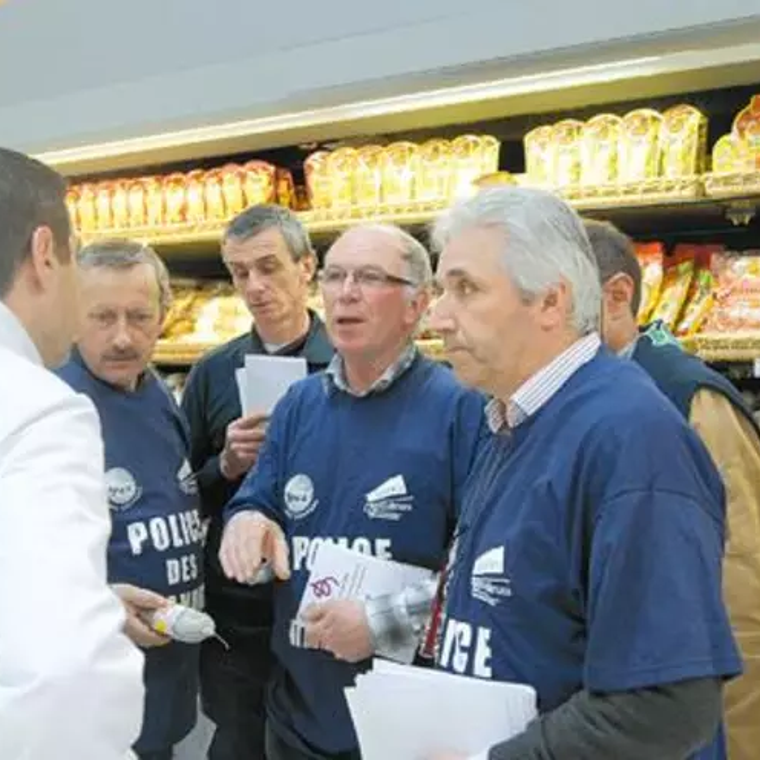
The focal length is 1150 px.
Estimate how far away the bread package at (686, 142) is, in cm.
316.2
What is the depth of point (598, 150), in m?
3.266
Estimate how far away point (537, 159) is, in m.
3.385
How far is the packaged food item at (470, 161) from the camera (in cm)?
355.1
